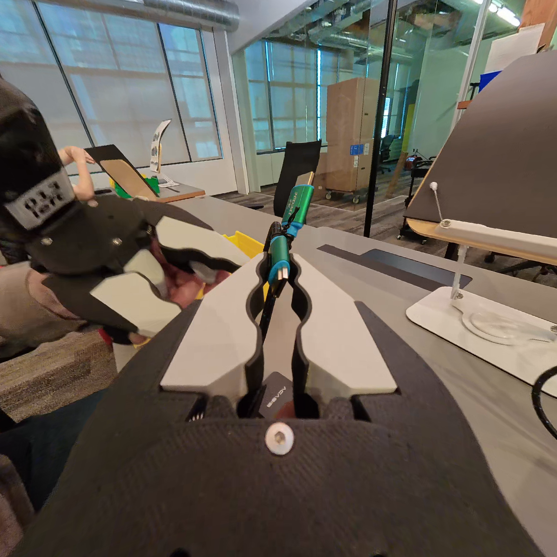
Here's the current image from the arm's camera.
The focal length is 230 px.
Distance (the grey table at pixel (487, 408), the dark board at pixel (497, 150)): 36.7 centimeters.
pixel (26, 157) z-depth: 12.0 centimeters.
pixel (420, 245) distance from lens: 231.2 centimeters.
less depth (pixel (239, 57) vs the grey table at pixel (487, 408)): The grey table at pixel (487, 408).
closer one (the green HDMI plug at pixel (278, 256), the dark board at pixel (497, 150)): The green HDMI plug.
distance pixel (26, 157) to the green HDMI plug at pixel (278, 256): 13.9 centimeters.
